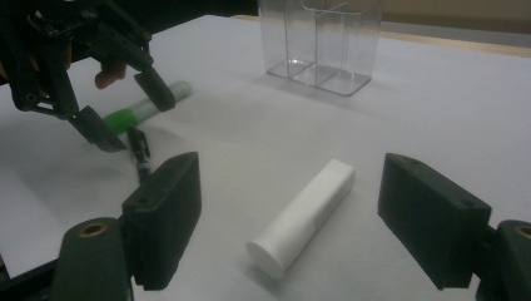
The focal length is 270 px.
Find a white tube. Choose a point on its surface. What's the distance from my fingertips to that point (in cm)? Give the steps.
Where the fingertips would meet: at (286, 166), depth ≈ 11.2 cm
White tube: at (303, 217), depth ≈ 16.0 cm
Forward = object depth − fingertip depth = 16.0 − 11.2 = 4.8 cm
Right of the fingertips ≈ 1.4 cm
Down from the fingertips ≈ 3.3 cm
Distance = √(forward² + right² + down²) = √(4.8² + 1.4² + 3.3²) = 6.0 cm
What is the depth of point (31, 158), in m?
0.27
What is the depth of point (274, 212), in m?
0.19
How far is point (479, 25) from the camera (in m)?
1.36
